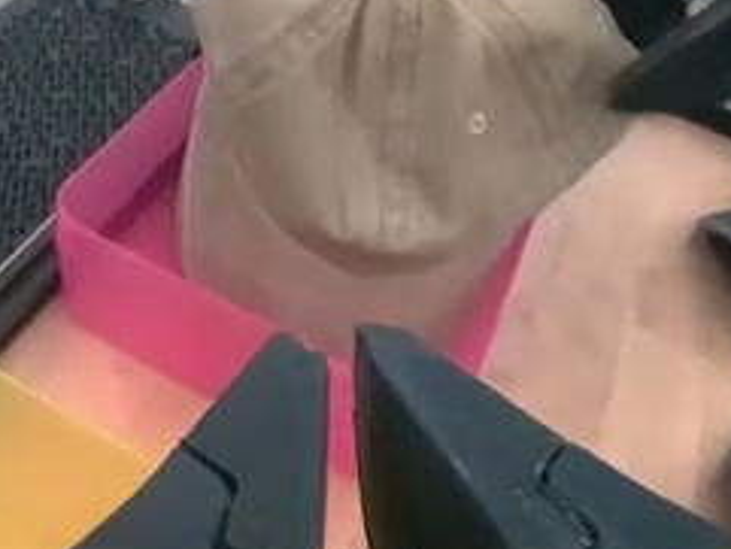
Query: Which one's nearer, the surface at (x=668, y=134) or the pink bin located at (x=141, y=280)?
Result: the pink bin located at (x=141, y=280)
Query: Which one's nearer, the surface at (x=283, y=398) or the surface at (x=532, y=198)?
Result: the surface at (x=283, y=398)
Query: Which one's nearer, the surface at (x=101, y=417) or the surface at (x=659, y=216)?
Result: the surface at (x=101, y=417)
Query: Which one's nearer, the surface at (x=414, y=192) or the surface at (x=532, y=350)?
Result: the surface at (x=414, y=192)
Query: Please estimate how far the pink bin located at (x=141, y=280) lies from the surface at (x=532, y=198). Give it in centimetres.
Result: roughly 16.2 cm
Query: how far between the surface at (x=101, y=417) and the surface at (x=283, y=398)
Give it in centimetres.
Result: roughly 34.5 cm
